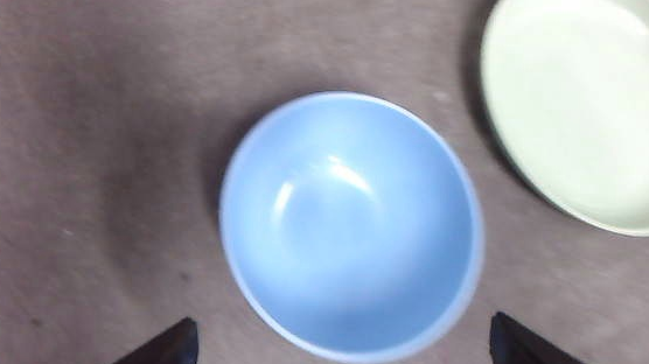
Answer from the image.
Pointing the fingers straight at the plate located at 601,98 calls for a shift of 190 mm right and 5 mm up.
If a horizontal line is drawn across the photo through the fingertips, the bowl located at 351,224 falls above it.
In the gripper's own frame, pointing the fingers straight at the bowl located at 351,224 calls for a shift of 2 mm right and 50 mm down.
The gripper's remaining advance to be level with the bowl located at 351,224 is 184 mm.
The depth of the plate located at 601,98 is 399 mm.
